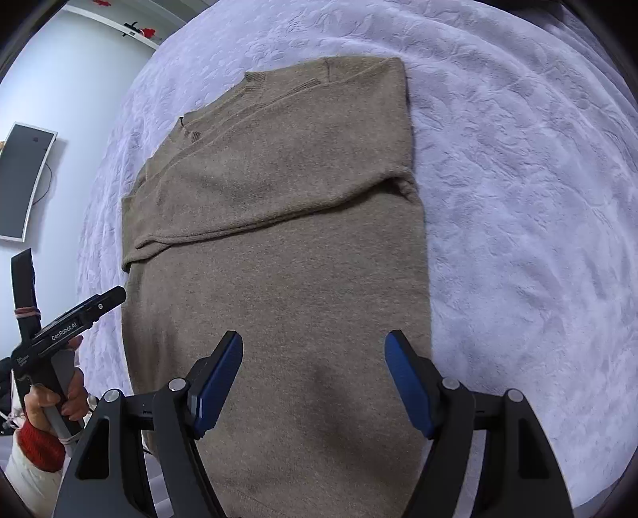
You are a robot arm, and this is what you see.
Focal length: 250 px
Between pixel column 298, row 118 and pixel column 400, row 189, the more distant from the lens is pixel column 298, row 118.
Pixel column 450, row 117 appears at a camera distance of 15.3 cm.
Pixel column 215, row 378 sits 8.1 cm from the camera.
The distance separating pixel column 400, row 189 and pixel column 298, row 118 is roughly 13.7 cm.
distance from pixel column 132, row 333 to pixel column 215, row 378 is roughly 34.0 cm
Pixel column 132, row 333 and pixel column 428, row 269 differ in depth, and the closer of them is pixel column 428, row 269.
